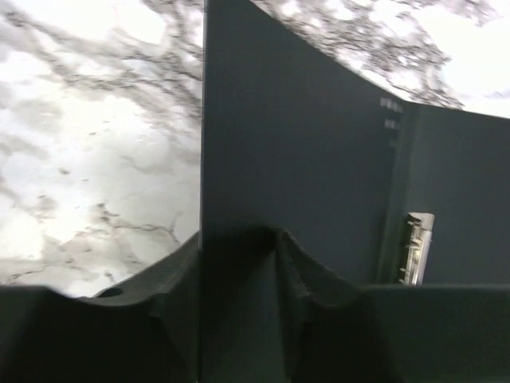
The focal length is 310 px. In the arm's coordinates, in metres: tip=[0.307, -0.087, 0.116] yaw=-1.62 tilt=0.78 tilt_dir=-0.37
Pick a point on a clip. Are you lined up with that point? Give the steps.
Clip: pixel (415, 247)
Going straight down, the gripper lands at: (243, 234)
Offset right in the image: about 0.193 m
Offset up in the image: about -0.053 m
Image right, in the arm's axes = (cos(yaw), sin(yaw)) = (cos(-1.62), sin(-1.62)) = (-0.049, -0.999)
Image up, in the arm's axes = (-sin(yaw), cos(yaw)) = (0.999, -0.049)
Move = offset right * image right + offset up * image up = 0.193 * (-0.049, -0.999) + (-0.053) * (0.999, -0.049) = (-0.062, -0.190) m
Goal = tip + move = (0.307, -0.087) + (-0.062, -0.190) = (0.245, -0.277) m
Distance to move = sqrt((-0.062)^2 + (-0.190)^2) = 0.200 m
Lined up (within 0.02 m)? 0.200 >= 0.02, so no
